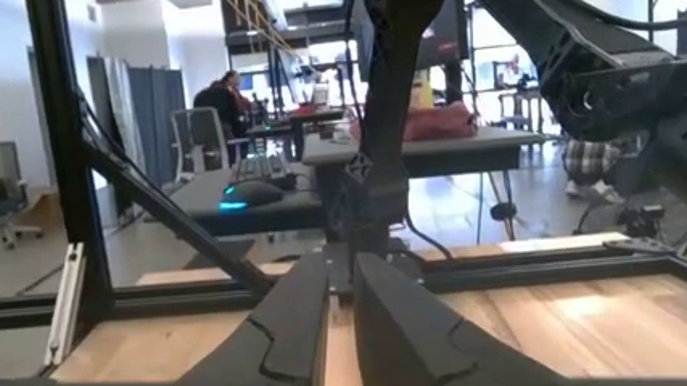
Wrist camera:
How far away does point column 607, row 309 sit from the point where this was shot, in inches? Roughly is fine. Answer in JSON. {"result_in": 23}
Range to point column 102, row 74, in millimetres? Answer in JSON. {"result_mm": 4700}
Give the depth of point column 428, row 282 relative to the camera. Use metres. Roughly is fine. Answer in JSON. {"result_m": 0.67}
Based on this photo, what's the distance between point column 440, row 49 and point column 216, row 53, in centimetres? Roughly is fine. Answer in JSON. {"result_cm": 442}
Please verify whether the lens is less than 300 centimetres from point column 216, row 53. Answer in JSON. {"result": false}
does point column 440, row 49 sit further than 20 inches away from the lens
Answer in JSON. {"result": true}
